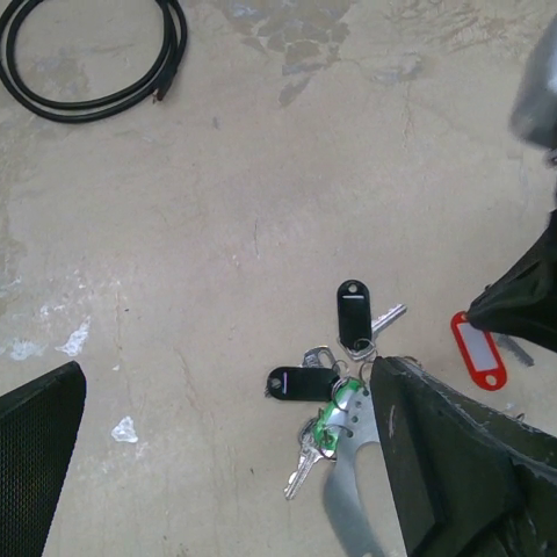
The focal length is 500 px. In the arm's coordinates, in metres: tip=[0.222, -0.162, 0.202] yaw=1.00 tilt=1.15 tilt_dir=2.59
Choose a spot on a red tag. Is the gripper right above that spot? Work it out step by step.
Red tag: at (477, 354)
Going straight down, the gripper lands at: (256, 406)
Gap right in the image ≈ 0.143 m
Gap up in the image ≈ 0.031 m
Image right, in the arm's axes = (cos(yaw), sin(yaw)) = (cos(1.00), sin(1.00)) = (0.540, 0.841)
Image up, in the arm's axes = (-sin(yaw), cos(yaw)) = (-0.841, 0.540)
Move = gap right × image right + gap up × image up = 0.143 × (0.540, 0.841) + 0.031 × (-0.841, 0.540) = (0.051, 0.137) m
Target = tip + move = (0.222, -0.162) + (0.051, 0.137) = (0.273, -0.025) m
Distance to move = √(0.051² + 0.137²) = 0.146 m
Lined up (within 0.02 m)? 0.146 ≥ 0.02, so no
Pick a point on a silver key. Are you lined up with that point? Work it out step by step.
Silver key: at (310, 455)
Going straight down, the gripper lands at: (256, 406)
Gap right in the image ≈ 0.035 m
Gap up in the image ≈ -0.031 m
Image right, in the arm's axes = (cos(yaw), sin(yaw)) = (cos(1.00), sin(1.00)) = (0.540, 0.841)
Image up, in the arm's axes = (-sin(yaw), cos(yaw)) = (-0.841, 0.540)
Move = gap right × image right + gap up × image up = 0.035 × (0.540, 0.841) + (-0.031) × (-0.841, 0.540) = (0.045, 0.013) m
Target = tip + move = (0.222, -0.162) + (0.045, 0.013) = (0.267, -0.149) m
Distance to move = √(0.045² + 0.013²) = 0.047 m
Lined up (within 0.02 m)? 0.047 ≥ 0.02, so no
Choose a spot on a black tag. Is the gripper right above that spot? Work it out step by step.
Black tag: at (296, 383)
Going straight down, the gripper lands at: (256, 406)
Gap right in the image ≈ 0.026 m
Gap up in the image ≈ 0.015 m
Image right, in the arm's axes = (cos(yaw), sin(yaw)) = (cos(1.00), sin(1.00)) = (0.540, 0.841)
Image up, in the arm's axes = (-sin(yaw), cos(yaw)) = (-0.841, 0.540)
Move = gap right × image right + gap up × image up = 0.026 × (0.540, 0.841) + 0.015 × (-0.841, 0.540) = (0.001, 0.030) m
Target = tip + move = (0.222, -0.162) + (0.001, 0.030) = (0.223, -0.132) m
Distance to move = √(0.001² + 0.030²) = 0.030 m
Lined up (within 0.02 m)? 0.030 ≥ 0.02, so no
